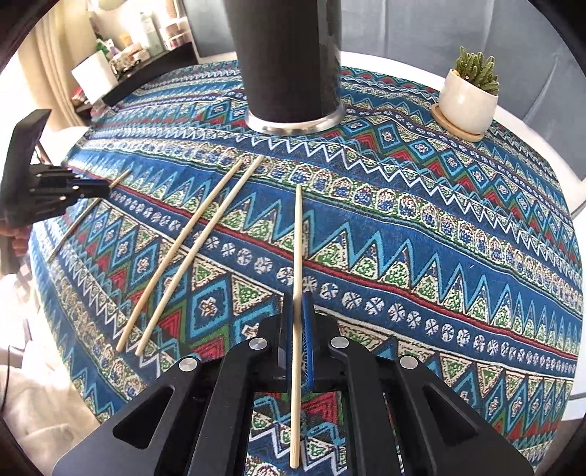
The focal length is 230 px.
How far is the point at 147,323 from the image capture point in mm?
132

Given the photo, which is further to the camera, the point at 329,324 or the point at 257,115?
the point at 257,115

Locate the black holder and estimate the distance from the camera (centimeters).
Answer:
(289, 62), 14.6 centimeters

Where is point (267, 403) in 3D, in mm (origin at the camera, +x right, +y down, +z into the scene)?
(-14, 91, 105)

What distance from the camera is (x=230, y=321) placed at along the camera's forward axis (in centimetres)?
13.1

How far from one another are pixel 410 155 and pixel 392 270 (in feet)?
0.404

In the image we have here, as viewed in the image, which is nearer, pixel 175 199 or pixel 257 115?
pixel 175 199

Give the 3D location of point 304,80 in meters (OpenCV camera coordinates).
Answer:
(0.010, -0.146, 0.163)

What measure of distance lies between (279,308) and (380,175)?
0.133 metres

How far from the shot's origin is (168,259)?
0.503 feet

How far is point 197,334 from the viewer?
0.128 m

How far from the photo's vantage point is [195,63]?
20.71 inches

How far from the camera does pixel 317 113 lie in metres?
0.198

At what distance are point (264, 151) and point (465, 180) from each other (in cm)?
20.0

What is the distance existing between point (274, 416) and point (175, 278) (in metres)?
0.113

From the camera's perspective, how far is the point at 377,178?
17.4cm

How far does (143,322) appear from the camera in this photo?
0.133 m

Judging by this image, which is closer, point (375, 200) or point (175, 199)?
point (375, 200)
